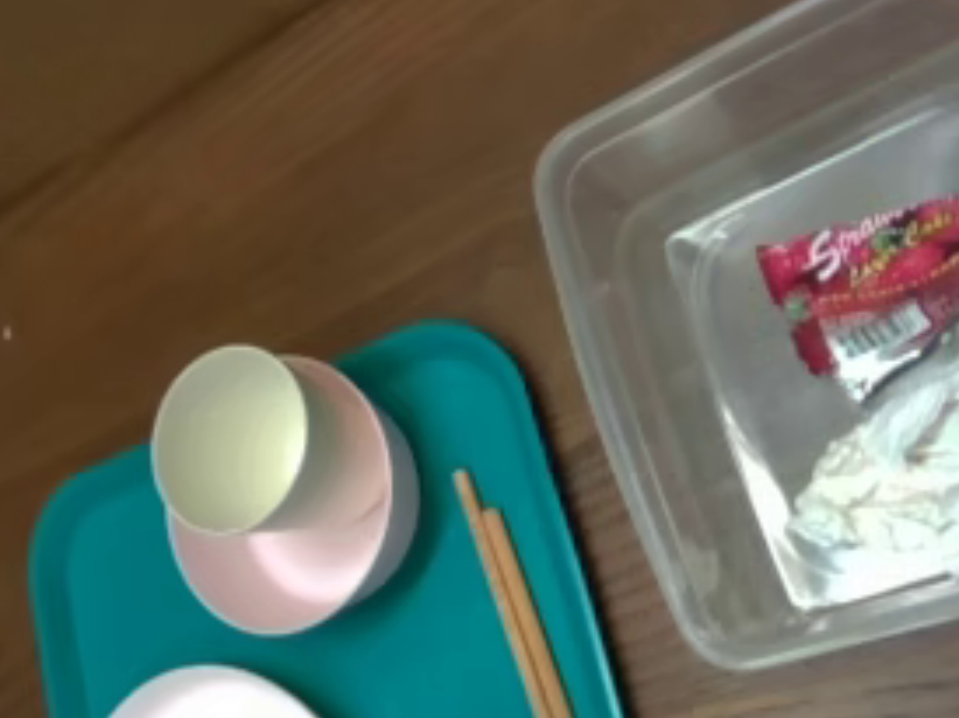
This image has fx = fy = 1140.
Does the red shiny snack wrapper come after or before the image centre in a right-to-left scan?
before
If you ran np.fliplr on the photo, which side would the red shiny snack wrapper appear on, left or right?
left
